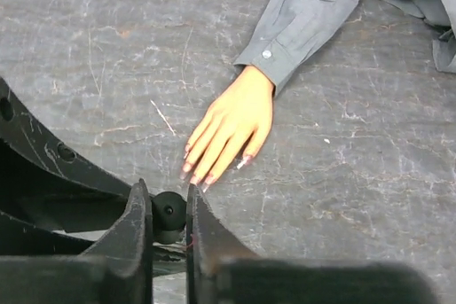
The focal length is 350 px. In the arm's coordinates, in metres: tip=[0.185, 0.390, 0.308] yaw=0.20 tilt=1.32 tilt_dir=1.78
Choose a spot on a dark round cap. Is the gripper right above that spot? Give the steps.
Dark round cap: pixel (169, 210)
Going straight down, the gripper lands at: (186, 271)
Error right in the image ≈ -0.002 m
Error up in the image ≈ -0.008 m (as if seen from straight overhead; perspective puts the point's pixel above the landing spot)
Image right, in the arm's axes = (cos(yaw), sin(yaw)) = (cos(0.20), sin(0.20)) = (0.980, 0.199)
Image up, in the arm's axes = (-sin(yaw), cos(yaw)) = (-0.199, 0.980)
Move = error right × image right + error up × image up = -0.002 × (0.980, 0.199) + (-0.008) × (-0.199, 0.980) = (0.000, -0.008) m
Target = tip + move = (0.185, 0.390) + (0.000, -0.008) = (0.185, 0.382) m
Length of the move = √(0.000² + (-0.008)²) = 0.008 m
Lined up (within 0.02 m)? 0.008 < 0.02, so yes
